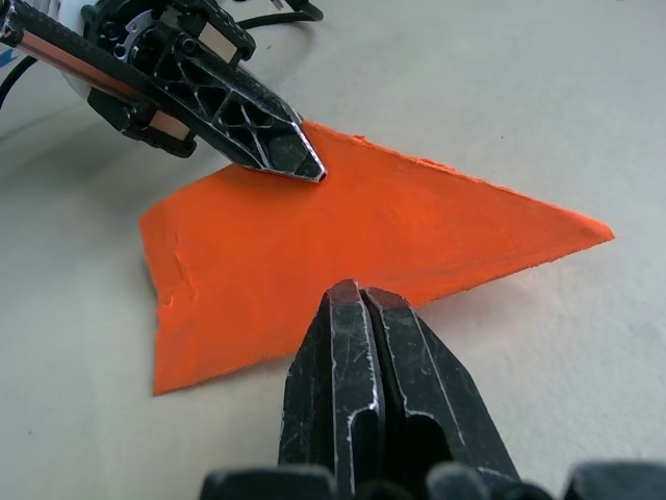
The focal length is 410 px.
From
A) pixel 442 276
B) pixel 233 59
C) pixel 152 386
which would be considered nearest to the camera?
pixel 442 276

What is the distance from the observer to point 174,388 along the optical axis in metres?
0.137

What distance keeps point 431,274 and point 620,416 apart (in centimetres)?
5.6

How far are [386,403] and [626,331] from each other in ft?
0.270

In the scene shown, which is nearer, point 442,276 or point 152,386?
point 442,276

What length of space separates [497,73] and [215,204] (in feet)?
0.442

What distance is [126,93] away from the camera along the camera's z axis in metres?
0.150

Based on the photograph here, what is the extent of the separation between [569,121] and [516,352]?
0.311 ft

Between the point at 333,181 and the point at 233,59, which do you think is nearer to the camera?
the point at 333,181

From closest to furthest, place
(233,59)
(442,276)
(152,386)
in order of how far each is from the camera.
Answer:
(442,276) → (152,386) → (233,59)

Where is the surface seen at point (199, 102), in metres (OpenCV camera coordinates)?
(-0.050, -0.054, 0.151)

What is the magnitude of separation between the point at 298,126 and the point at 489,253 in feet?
0.263

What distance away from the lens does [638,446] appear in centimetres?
9.2

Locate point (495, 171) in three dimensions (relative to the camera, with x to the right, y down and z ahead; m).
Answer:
(0.058, -0.027, 0.146)

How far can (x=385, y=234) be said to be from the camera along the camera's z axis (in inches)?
4.93

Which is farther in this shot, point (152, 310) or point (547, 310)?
point (152, 310)

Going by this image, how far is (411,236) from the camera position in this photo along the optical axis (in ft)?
0.395

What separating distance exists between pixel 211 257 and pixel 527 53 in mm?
164

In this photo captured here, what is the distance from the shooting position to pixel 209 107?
0.501ft

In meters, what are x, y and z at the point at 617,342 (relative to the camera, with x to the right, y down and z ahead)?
(0.074, 0.025, 0.105)

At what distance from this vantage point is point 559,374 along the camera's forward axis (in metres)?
0.105

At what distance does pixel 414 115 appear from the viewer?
177 millimetres

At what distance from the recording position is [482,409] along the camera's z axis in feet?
0.199
